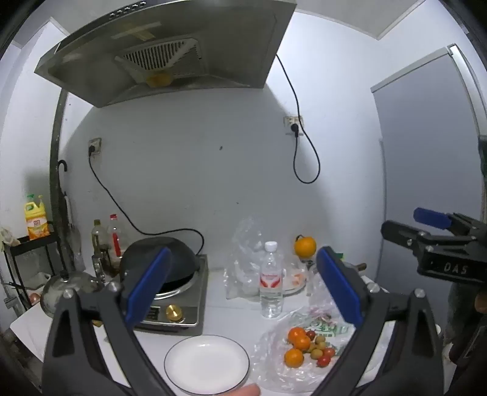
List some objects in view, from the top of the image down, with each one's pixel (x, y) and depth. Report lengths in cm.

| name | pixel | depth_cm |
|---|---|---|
| clear plastic bag | [242, 271] | 54.4 |
| white plate | [286, 292] | 53.9 |
| clear plastic water bottle | [271, 297] | 44.6 |

